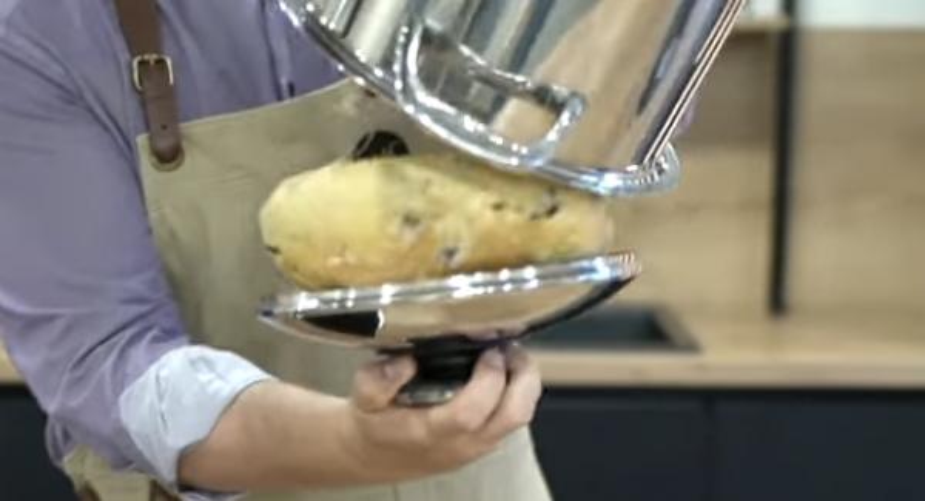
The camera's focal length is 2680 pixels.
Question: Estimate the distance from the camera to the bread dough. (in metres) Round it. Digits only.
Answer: 1.8

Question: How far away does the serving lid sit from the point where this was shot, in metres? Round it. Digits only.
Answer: 1.8

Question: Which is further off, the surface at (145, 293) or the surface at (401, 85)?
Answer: surface at (145, 293)

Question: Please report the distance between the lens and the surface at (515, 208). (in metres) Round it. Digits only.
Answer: 1.8

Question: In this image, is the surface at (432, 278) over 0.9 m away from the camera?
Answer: yes

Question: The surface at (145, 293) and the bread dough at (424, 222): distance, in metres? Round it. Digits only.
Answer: 0.5

